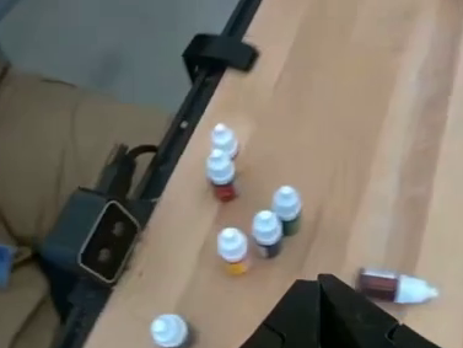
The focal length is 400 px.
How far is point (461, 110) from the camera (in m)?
0.312
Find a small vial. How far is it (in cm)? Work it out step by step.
Location: (383, 285)
Opposite edges: (358, 280), (437, 296)
Size in the image = √((437 − 358)² + (296 − 280)²) = 81 px
Actual size ≈ 5.1 cm
Depth = focal length × actual size / size in the image = 400 × 5.1 / 81 = 25.2 cm
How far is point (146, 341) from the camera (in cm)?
24.6
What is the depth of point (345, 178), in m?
0.289
